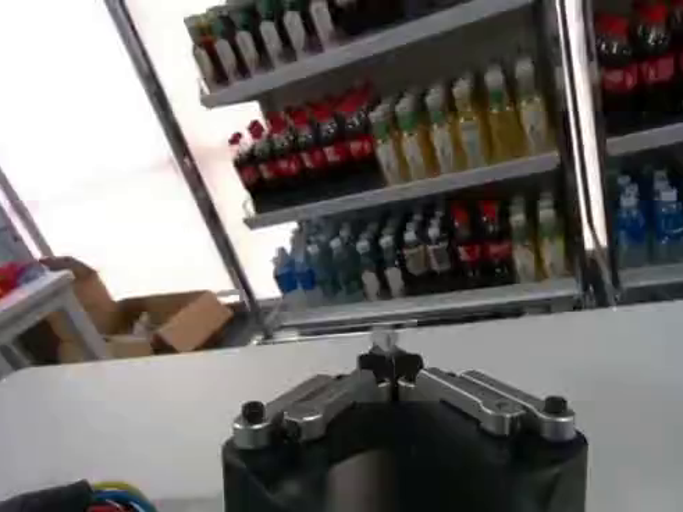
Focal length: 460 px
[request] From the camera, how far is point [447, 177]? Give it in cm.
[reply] It's 111.6 cm away.
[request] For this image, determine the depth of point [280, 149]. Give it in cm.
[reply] About 128.6 cm.
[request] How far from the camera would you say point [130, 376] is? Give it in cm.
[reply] Maybe 57.3 cm.
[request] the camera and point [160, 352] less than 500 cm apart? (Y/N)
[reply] Y
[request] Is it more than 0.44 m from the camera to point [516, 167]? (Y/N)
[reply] Y
